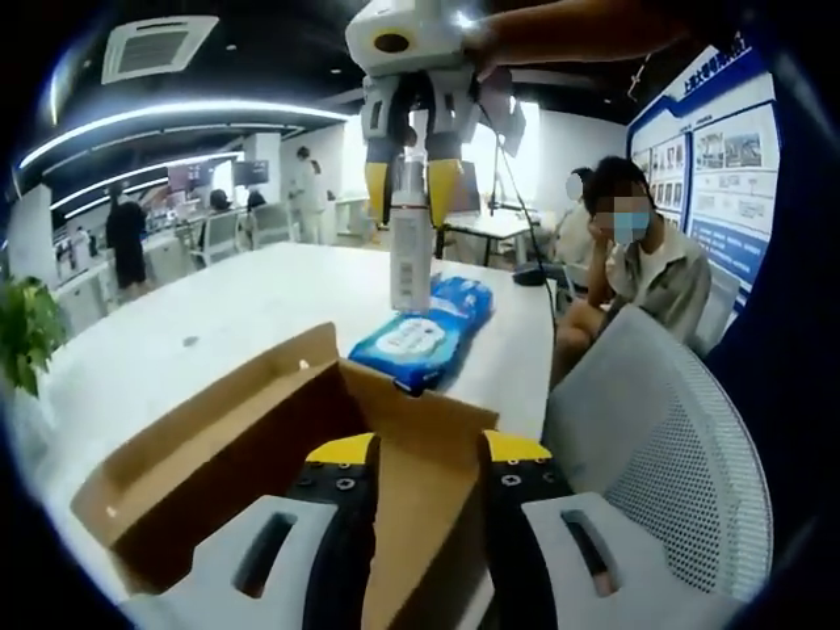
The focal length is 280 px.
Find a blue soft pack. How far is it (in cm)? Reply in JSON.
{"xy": [418, 348], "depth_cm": 35.9}
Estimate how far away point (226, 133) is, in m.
3.671
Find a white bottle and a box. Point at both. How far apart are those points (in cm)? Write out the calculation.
White bottle: at (412, 232), depth ≈ 19.7 cm
Box: at (234, 445), depth ≈ 14.6 cm
Difference across the image ≈ 20.2 cm
Depth difference = 19.7 − 14.6 = 5.1 cm
Straight-line distance = √(difference across the image² + depth difference²) = √(20.2² + 5.1²) = 20.8 cm
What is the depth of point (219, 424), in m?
0.234
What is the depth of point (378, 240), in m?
4.471
